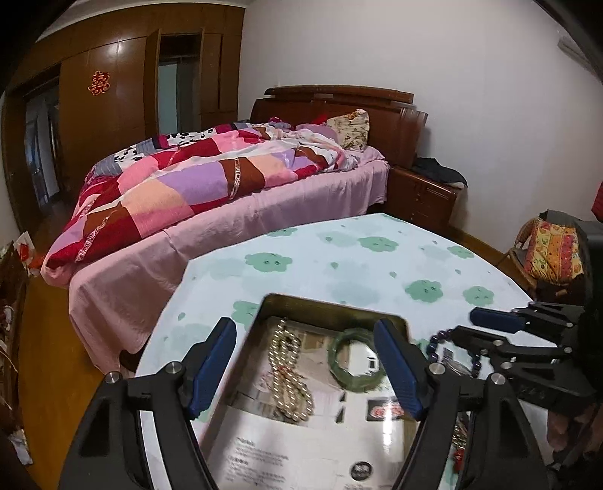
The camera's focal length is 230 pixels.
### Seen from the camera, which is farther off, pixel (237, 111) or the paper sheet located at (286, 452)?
Pixel (237, 111).

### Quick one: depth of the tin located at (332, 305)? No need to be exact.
23 cm.

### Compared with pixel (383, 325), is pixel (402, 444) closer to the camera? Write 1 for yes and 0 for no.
0

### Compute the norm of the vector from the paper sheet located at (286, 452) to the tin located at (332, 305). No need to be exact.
15 cm.

